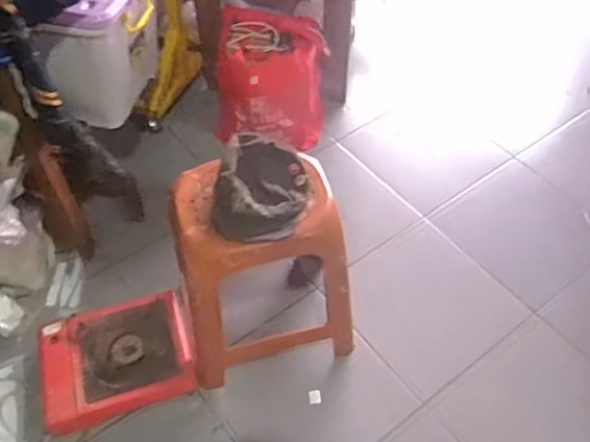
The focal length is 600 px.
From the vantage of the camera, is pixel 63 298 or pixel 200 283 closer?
pixel 200 283

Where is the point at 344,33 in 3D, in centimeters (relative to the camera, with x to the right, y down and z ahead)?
(16.2, -61.1, 194.8)

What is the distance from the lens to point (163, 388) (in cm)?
140.7

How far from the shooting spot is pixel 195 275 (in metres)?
1.189

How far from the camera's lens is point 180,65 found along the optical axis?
6.438 feet

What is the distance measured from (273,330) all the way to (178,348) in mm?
290

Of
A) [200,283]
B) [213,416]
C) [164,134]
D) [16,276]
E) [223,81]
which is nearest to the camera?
[200,283]

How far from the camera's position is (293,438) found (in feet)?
4.461

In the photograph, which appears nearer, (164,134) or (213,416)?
(213,416)

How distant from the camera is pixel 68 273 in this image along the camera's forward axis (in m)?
1.651

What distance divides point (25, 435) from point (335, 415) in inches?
27.96

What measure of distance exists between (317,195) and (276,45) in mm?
763

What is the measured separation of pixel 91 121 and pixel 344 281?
800 millimetres

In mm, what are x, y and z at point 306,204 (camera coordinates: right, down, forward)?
(23, -31, 1163)

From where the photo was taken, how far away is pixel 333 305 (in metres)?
1.288

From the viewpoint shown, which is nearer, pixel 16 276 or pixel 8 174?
pixel 8 174

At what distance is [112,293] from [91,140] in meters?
0.417

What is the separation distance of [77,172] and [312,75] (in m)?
0.752

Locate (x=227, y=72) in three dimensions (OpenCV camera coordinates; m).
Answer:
(-0.192, -0.425, 1.709)

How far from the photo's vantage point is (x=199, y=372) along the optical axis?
1400 millimetres

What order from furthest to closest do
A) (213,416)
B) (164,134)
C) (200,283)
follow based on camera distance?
1. (164,134)
2. (213,416)
3. (200,283)

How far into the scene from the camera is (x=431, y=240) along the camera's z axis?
5.925 ft

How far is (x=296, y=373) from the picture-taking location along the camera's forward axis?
1.415 meters
